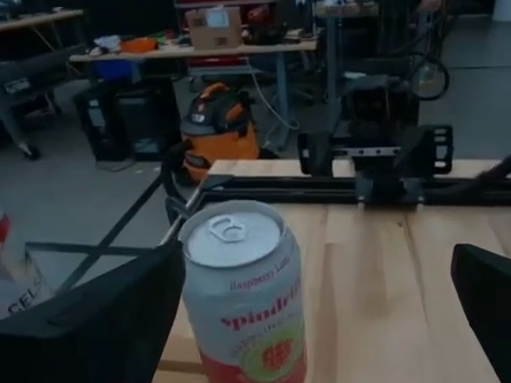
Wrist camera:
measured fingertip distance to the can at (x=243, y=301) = 8 cm
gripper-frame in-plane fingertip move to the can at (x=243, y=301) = 3 cm to the left, 5 cm down
